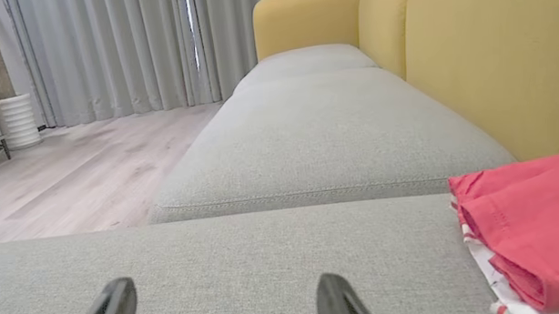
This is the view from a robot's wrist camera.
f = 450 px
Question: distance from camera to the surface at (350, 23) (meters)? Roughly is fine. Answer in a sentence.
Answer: The depth is 2.7 m.

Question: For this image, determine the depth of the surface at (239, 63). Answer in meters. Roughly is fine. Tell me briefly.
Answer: Depth: 3.8 m.

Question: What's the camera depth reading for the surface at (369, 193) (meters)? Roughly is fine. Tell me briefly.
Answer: About 0.6 m from the camera.

